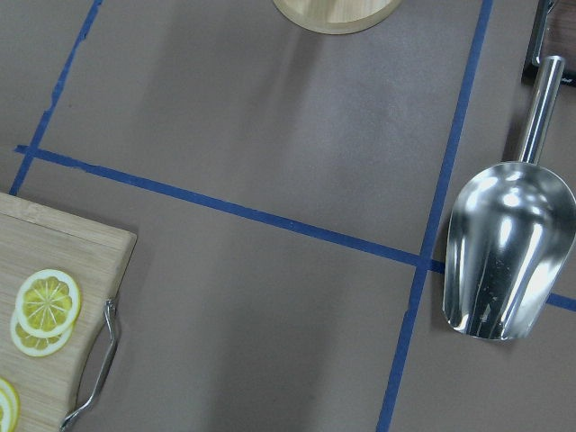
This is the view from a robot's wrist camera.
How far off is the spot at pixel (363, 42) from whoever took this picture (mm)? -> 419 mm.
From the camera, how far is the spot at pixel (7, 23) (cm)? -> It's about 46 cm away.
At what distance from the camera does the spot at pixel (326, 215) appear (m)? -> It's about 0.39 m away.
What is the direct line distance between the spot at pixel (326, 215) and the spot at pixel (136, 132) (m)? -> approx 0.21 m
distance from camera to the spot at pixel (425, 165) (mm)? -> Roughly 390 mm from the viewpoint.
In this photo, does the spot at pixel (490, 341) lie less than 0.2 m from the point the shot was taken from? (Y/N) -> N
